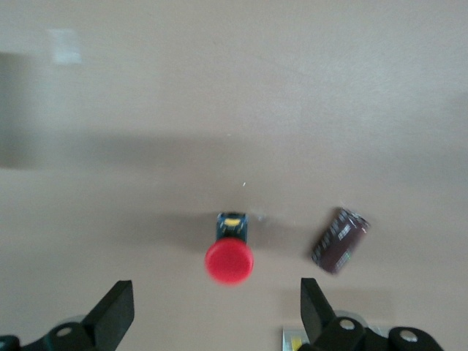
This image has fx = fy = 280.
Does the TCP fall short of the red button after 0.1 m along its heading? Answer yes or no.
no
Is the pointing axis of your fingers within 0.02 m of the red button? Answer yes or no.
yes
